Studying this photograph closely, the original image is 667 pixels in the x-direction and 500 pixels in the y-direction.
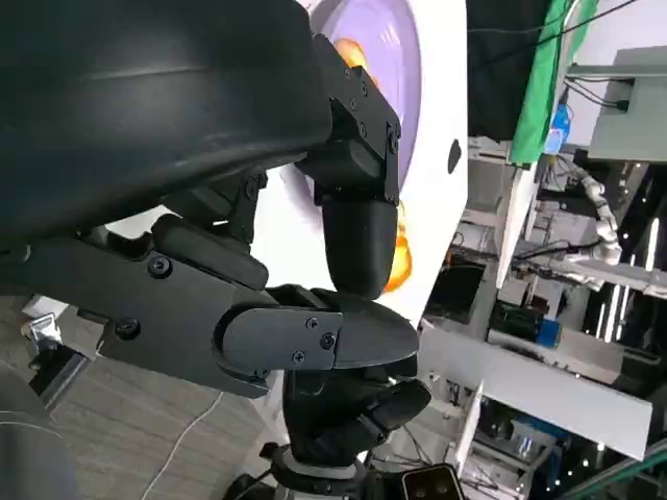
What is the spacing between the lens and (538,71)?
0.87m

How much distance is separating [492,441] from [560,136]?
4.02 metres

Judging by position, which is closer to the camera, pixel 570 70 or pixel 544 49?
pixel 544 49

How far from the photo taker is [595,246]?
2.63 meters

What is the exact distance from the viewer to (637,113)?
4.472ft

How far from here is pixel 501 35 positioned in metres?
0.84

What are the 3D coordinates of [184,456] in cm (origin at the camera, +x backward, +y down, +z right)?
(-134.5, 68.2, -50.8)

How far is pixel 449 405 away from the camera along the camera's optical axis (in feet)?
10.49

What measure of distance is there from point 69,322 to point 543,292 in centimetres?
502.0

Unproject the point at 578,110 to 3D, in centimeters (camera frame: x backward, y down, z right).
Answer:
(-221.3, -77.0, 130.6)

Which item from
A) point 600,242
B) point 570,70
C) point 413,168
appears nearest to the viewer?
point 413,168

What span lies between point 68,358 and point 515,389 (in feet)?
10.65

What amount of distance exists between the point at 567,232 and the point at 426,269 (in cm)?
388.8

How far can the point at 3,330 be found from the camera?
0.76m

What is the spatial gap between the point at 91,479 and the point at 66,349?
1.494ft

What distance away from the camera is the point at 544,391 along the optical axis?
3148mm

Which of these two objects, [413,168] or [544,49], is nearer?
[413,168]

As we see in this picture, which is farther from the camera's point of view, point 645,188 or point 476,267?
point 645,188

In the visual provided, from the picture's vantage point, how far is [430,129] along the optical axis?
56.0 centimetres

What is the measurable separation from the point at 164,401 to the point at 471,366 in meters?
2.82

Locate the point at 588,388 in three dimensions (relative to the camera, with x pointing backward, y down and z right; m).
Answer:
(-3.041, 1.027, 1.866)

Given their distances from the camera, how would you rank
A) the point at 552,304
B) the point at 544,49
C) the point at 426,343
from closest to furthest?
the point at 544,49 < the point at 426,343 < the point at 552,304

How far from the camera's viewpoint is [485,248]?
123.69 inches
